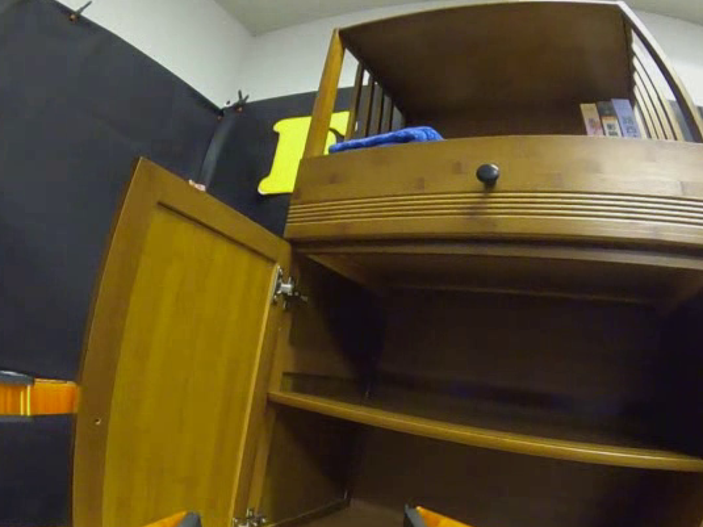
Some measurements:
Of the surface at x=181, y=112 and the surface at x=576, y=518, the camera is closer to the surface at x=576, y=518.
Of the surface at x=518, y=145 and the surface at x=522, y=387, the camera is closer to the surface at x=518, y=145.
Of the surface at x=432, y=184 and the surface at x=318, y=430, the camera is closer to the surface at x=432, y=184.
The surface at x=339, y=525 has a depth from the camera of 64cm.
